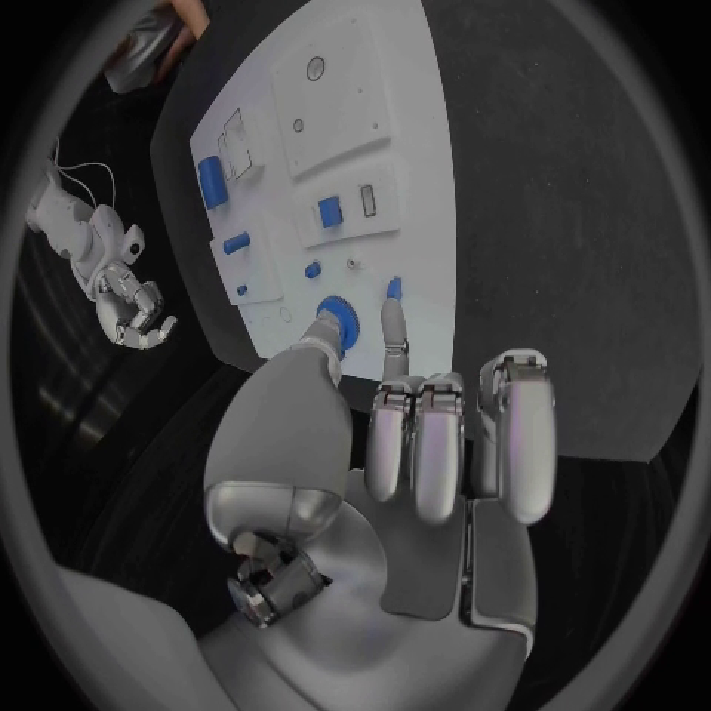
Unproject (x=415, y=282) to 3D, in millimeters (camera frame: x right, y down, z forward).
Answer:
(57, -60, 192)

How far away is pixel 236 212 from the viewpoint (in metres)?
0.242

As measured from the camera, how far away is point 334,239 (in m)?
0.199

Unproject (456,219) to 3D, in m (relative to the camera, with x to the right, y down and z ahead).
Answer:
(0.086, -0.097, 0.150)

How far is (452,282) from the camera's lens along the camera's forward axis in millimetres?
174

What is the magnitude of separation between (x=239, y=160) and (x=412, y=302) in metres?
0.250

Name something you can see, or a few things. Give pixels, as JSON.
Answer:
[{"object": "knob", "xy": [338, 319]}]

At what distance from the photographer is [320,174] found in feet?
0.568

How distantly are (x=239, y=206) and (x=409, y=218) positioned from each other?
0.244 metres

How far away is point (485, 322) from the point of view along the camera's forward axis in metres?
0.182

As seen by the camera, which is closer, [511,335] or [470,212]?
[470,212]

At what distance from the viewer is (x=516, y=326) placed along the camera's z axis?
168 mm

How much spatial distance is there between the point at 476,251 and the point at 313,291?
195mm

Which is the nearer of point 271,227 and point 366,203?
point 366,203

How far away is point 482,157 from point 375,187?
95 millimetres

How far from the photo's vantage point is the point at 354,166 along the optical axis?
158mm

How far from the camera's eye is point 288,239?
231 millimetres

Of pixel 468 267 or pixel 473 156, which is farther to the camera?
pixel 468 267
